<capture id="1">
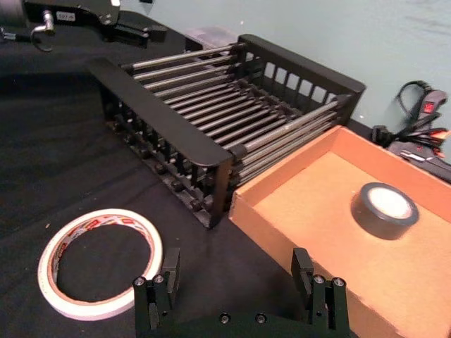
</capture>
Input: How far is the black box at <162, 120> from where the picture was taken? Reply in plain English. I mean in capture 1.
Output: The camera sees the black box at <162, 120> at a depth of 23.3 centimetres.
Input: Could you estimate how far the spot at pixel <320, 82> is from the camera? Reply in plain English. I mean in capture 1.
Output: The camera sees the spot at pixel <320, 82> at a depth of 36.9 centimetres.
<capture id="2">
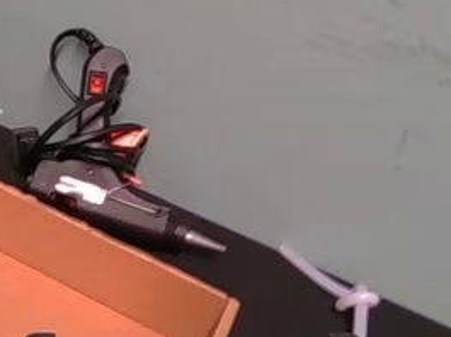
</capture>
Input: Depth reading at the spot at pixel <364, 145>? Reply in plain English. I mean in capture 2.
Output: The camera is separated from the spot at pixel <364, 145> by 40.4 centimetres.
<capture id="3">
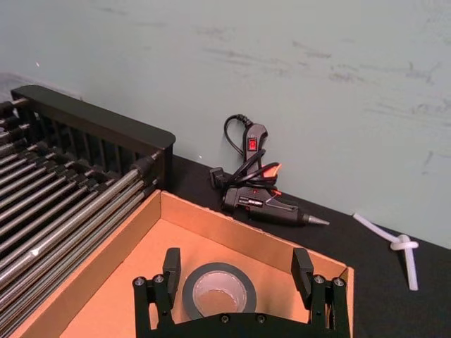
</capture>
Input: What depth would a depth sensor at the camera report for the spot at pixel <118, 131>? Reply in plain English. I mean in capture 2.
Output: The distance between the lens and the spot at pixel <118, 131> is 40.3 centimetres.
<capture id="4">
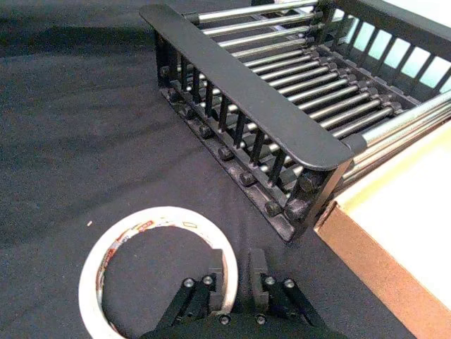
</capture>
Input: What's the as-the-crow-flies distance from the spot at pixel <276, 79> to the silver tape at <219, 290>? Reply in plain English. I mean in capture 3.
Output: The direct distance between the spot at pixel <276, 79> and the silver tape at <219, 290> works out to 22.0 centimetres.
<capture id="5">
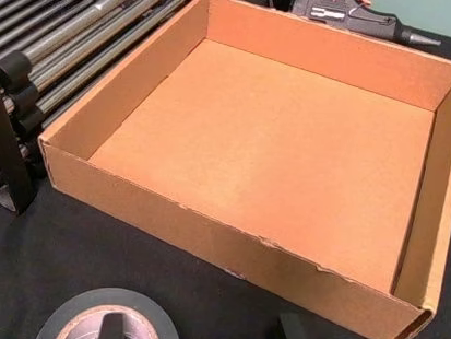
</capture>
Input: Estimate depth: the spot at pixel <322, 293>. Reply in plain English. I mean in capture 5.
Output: Looking through the camera, the spot at pixel <322, 293> is about 19.5 centimetres away.
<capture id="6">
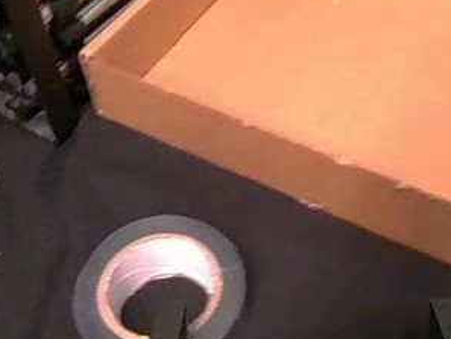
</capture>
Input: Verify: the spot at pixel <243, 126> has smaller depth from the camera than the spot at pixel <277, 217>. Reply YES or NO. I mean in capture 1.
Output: NO
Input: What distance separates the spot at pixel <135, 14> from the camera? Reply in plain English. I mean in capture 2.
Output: The distance between the camera and the spot at pixel <135, 14> comes out to 40.9 centimetres.
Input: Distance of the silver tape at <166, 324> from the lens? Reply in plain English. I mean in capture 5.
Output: From where the picture was taken, the silver tape at <166, 324> is about 17.5 centimetres away.
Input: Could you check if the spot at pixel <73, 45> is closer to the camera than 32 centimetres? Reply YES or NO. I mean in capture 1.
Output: NO
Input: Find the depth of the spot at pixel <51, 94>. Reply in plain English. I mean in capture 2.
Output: The image puts the spot at pixel <51, 94> at a depth of 44.9 centimetres.
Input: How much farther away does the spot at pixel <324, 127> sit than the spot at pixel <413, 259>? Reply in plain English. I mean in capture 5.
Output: Depth-wise, the spot at pixel <324, 127> exceeds the spot at pixel <413, 259> by 8.8 centimetres.
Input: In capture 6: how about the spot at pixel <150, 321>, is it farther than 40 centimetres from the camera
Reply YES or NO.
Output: NO
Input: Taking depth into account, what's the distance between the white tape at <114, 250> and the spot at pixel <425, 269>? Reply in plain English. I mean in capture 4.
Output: A straight line from the white tape at <114, 250> to the spot at pixel <425, 269> would be 21.7 centimetres long.
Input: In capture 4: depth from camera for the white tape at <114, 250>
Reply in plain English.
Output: The range from the camera to the white tape at <114, 250> is 18.1 centimetres.
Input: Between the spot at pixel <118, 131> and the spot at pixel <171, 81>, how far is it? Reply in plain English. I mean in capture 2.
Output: As the crow flies, the spot at pixel <171, 81> to the spot at pixel <118, 131> is 4.8 centimetres.
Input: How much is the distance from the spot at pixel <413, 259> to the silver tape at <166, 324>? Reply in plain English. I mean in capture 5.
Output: The estimated distance from the silver tape at <166, 324> to the spot at pixel <413, 259> is 12.6 centimetres.
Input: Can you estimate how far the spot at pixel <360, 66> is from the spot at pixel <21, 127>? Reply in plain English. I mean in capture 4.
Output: Going straight from the spot at pixel <21, 127> to the spot at pixel <360, 66> covers 38.3 centimetres.
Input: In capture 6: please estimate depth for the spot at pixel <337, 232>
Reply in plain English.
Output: Looking through the camera, the spot at pixel <337, 232> is about 25.2 centimetres away.
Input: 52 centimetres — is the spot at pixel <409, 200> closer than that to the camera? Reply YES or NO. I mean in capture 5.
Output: YES
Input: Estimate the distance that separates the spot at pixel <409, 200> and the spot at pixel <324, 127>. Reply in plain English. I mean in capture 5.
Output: The estimated distance from the spot at pixel <324, 127> to the spot at pixel <409, 200> is 7.5 centimetres.
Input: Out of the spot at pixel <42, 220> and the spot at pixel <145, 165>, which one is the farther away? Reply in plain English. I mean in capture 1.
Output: Of the spot at pixel <42, 220> and the spot at pixel <145, 165>, the more distant from the viewpoint is the spot at pixel <145, 165>.
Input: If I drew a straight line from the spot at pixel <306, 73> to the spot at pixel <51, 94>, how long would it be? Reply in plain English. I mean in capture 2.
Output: A straight line from the spot at pixel <306, 73> to the spot at pixel <51, 94> would be 17.4 centimetres long.
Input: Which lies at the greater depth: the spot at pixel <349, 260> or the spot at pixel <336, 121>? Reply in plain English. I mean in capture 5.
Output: Comparing the spot at pixel <349, 260> with the spot at pixel <336, 121>, the object at greater depth is the spot at pixel <336, 121>.
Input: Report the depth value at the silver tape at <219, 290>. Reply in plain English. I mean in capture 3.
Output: Measured from the camera, the silver tape at <219, 290> is 24.8 centimetres away.
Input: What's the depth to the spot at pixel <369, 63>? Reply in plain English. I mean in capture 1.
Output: The depth at the spot at pixel <369, 63> is 41.4 centimetres.
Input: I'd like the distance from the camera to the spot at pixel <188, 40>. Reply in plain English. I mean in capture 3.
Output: The spot at pixel <188, 40> is at a depth of 31.5 centimetres.
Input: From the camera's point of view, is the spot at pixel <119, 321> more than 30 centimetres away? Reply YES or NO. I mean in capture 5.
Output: NO
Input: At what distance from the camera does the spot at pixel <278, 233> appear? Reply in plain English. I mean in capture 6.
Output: The depth of the spot at pixel <278, 233> is 25.4 centimetres.
